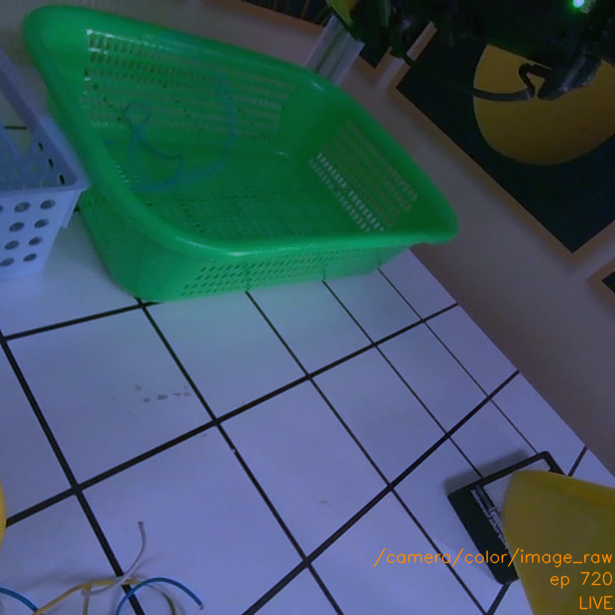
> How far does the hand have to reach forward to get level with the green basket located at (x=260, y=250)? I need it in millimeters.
about 222mm
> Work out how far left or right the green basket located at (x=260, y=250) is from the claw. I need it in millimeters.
7mm right
